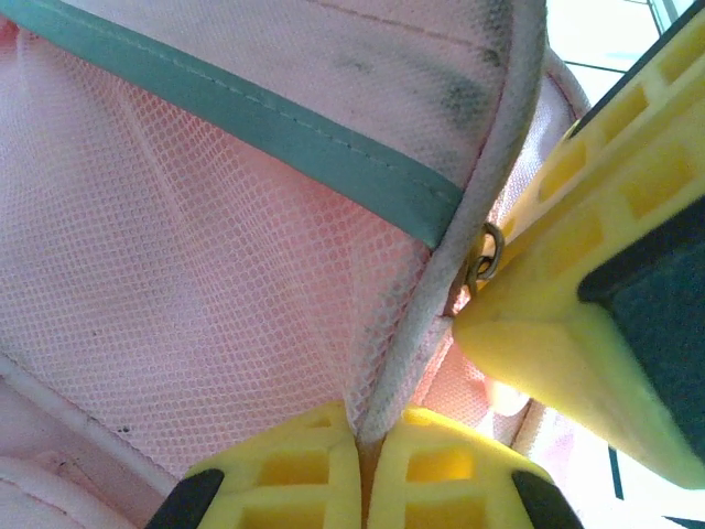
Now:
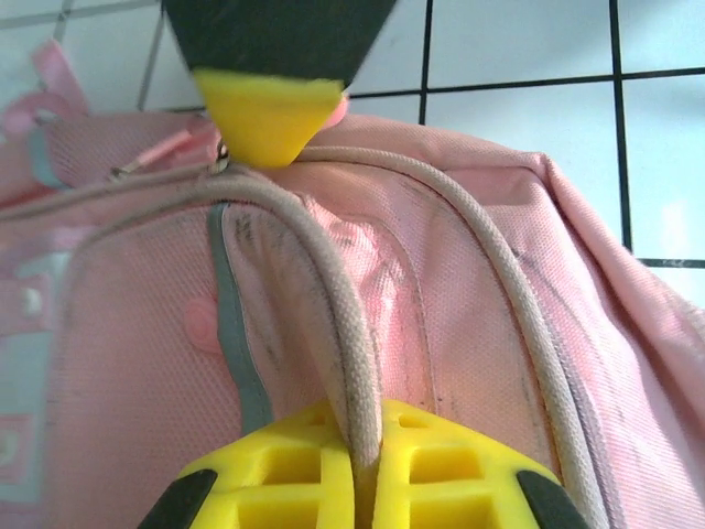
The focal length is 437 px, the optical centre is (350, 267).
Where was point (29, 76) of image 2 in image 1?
out of view
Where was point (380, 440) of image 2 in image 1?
moved
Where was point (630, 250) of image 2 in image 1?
[622, 499]
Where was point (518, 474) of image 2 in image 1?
on the gripper
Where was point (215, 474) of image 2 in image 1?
on the gripper
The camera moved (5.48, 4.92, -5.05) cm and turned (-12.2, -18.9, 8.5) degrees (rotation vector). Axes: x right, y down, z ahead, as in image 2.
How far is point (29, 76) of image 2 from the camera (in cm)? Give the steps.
Same point in image 1: out of view, so can't triangulate
Depth ≈ 34.7 cm
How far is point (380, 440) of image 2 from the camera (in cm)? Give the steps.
Same point in image 1: it moved, so can't triangulate
Depth ≈ 7.2 cm
